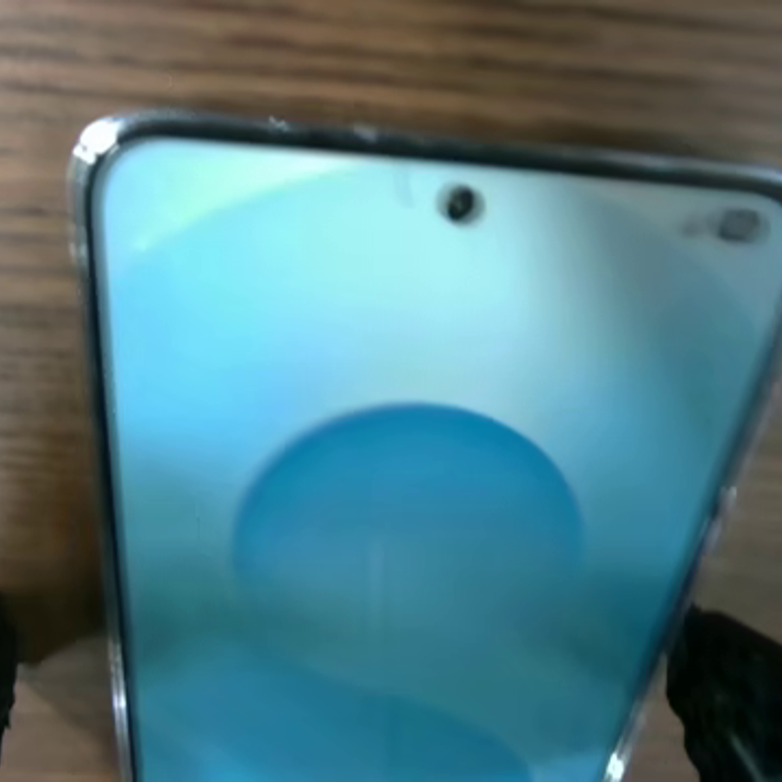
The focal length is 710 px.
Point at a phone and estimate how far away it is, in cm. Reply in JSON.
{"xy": [444, 337], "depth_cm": 7.1}
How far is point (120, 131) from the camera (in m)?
0.069
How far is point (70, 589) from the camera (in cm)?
9.5
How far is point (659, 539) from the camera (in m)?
0.084
